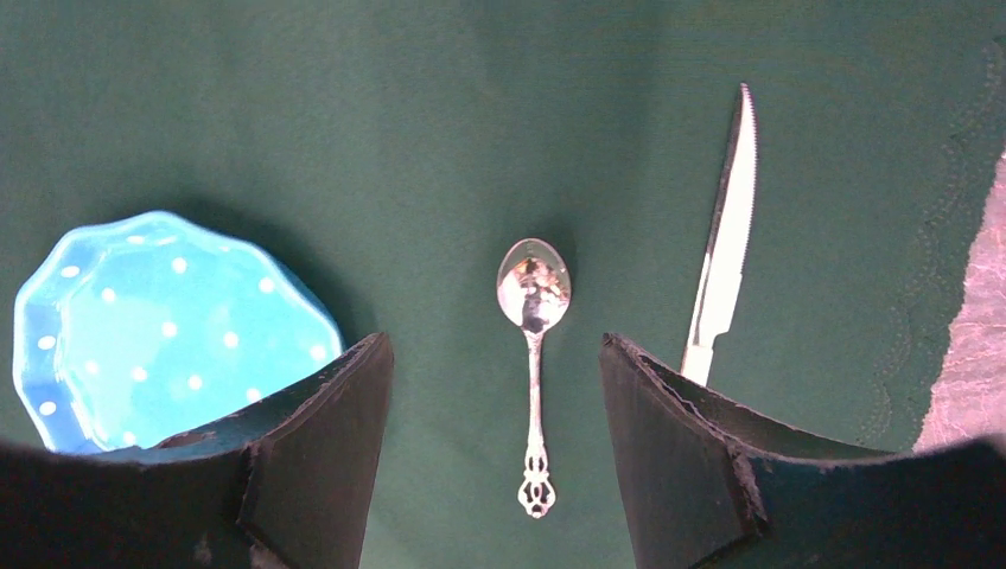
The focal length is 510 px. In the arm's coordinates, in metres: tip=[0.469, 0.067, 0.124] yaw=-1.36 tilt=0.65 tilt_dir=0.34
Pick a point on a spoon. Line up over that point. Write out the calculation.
Spoon: pixel (533, 279)
Spot straight below the gripper: (515, 277)
Offset right in the image ≈ 0.008 m
Offset up in the image ≈ -0.001 m
Image right, in the arm's axes = (cos(yaw), sin(yaw)) = (cos(-1.36), sin(-1.36)) = (0.209, -0.978)
Image up, in the arm's axes = (-sin(yaw), cos(yaw)) = (0.978, 0.209)
Move = offset right * image right + offset up * image up = 0.008 * (0.209, -0.978) + (-0.001) * (0.978, 0.209) = (0.001, -0.008) m
New position = tip + move = (0.469, 0.067) + (0.001, -0.008) = (0.470, 0.059) m
Distance to move = sqrt(0.001^2 + (-0.008)^2) = 0.008 m
Lined up already (within 0.02 m)? 0.008 < 0.02, so yes
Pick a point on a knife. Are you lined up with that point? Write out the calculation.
Knife: pixel (734, 198)
Spot straight below the gripper: (515, 277)
Offset right in the image ≈ 0.099 m
Offset up in the image ≈ 0.035 m
Image right, in the arm's axes = (cos(yaw), sin(yaw)) = (cos(-1.36), sin(-1.36)) = (0.209, -0.978)
Image up, in the arm's axes = (-sin(yaw), cos(yaw)) = (0.978, 0.209)
Move = offset right * image right + offset up * image up = 0.099 * (0.209, -0.978) + 0.035 * (0.978, 0.209) = (0.055, -0.090) m
New position = tip + move = (0.469, 0.067) + (0.055, -0.090) = (0.524, -0.023) m
Distance to move = sqrt(0.055^2 + (-0.090)^2) = 0.105 m
Lined up (within 0.02 m)? 0.105 >= 0.02, so no
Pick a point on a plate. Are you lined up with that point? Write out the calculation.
Plate: pixel (172, 326)
Spot straight below the gripper: (515, 277)
Offset right in the image ≈ -0.188 m
Offset up in the image ≈ -0.037 m
Image right, in the arm's axes = (cos(yaw), sin(yaw)) = (cos(-1.36), sin(-1.36)) = (0.209, -0.978)
Image up, in the arm's axes = (-sin(yaw), cos(yaw)) = (0.978, 0.209)
Move = offset right * image right + offset up * image up = -0.188 * (0.209, -0.978) + (-0.037) * (0.978, 0.209) = (-0.075, 0.176) m
New position = tip + move = (0.469, 0.067) + (-0.075, 0.176) = (0.394, 0.243) m
Distance to move = sqrt((-0.075)^2 + 0.176^2) = 0.191 m
Lined up (within 0.02 m)? 0.191 >= 0.02, so no
